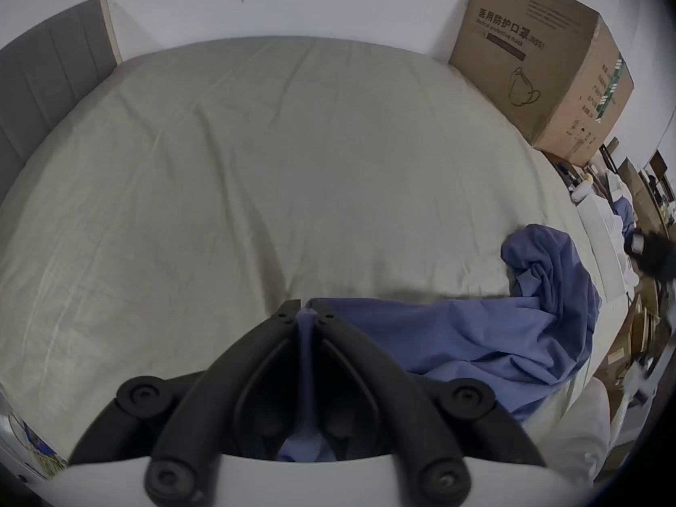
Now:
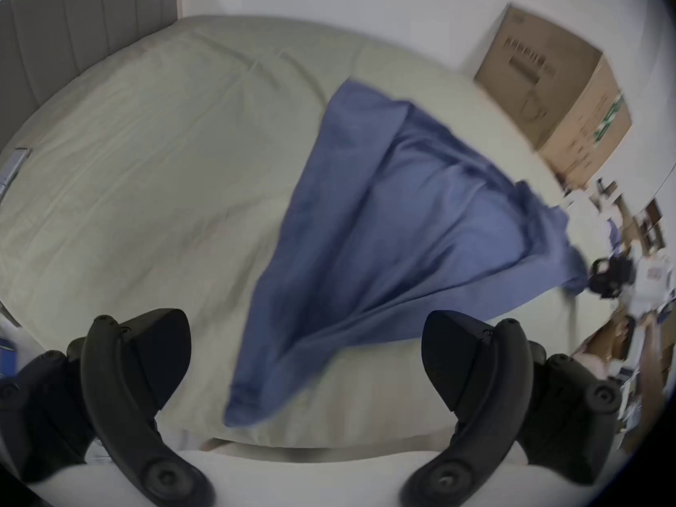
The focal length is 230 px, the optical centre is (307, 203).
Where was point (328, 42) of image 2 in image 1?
[260, 65]
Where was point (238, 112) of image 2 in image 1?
[128, 234]
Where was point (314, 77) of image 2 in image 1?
[223, 140]
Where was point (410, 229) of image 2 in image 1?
hidden
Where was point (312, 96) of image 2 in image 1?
[212, 180]
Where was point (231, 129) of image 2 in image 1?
[121, 265]
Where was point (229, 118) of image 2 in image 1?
[120, 246]
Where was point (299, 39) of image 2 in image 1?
[224, 71]
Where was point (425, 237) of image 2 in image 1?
hidden
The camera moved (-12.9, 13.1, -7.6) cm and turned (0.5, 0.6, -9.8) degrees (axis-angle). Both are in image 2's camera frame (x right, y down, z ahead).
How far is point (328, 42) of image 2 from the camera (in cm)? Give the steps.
Same point in image 1: (260, 65)
Lens distortion: too large to triangulate
Depth by eye ~ 59.5 cm
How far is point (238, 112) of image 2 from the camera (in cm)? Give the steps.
Same point in image 1: (128, 234)
Lens distortion: too large to triangulate
Depth by eye ~ 30.1 cm
